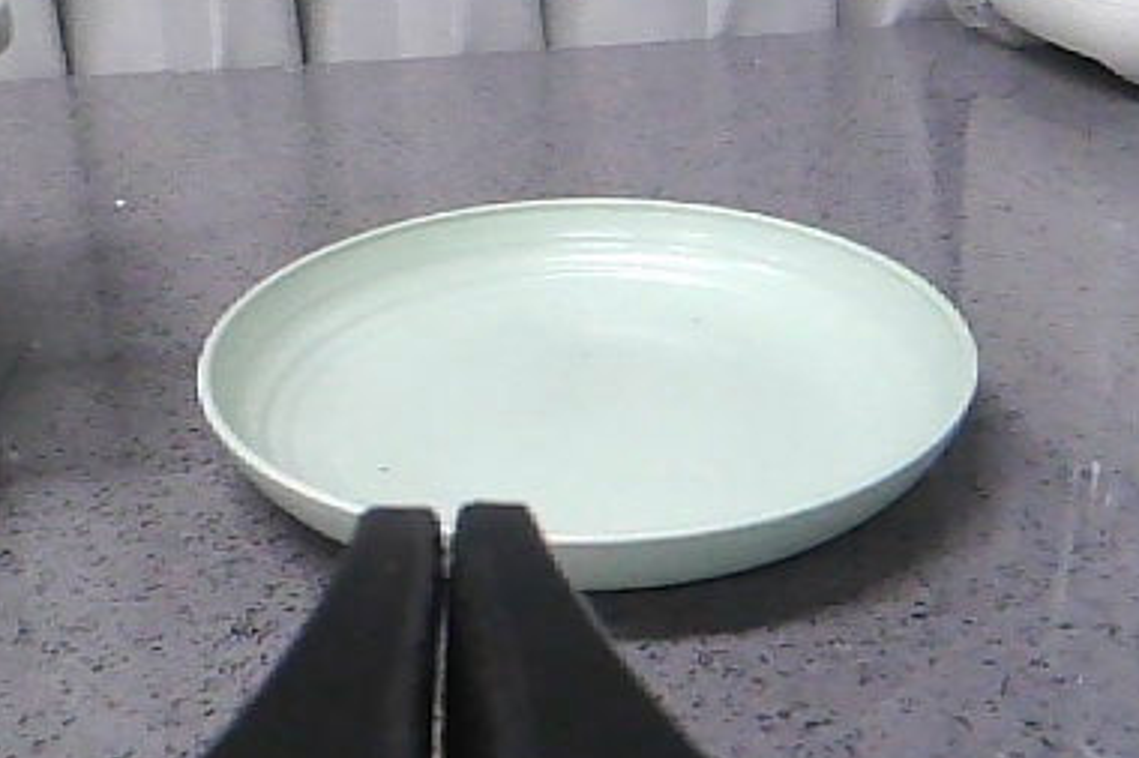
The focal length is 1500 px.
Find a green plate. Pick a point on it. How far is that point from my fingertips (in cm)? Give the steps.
Where the fingertips would meet: at (445, 623), depth ≈ 12.0 cm
Green plate: at (705, 387), depth ≈ 40.5 cm
Ahead = object depth − fingertip depth = 40.5 − 12.0 = 28.5 cm
Right of the fingertips ≈ 7.0 cm
Down from the fingertips ≈ 0.8 cm
Distance = √(ahead² + right² + down²) = √(28.5² + 7.0² + 0.8²) = 29.4 cm
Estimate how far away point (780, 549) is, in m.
0.32
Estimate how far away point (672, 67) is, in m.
0.74
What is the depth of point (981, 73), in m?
0.69
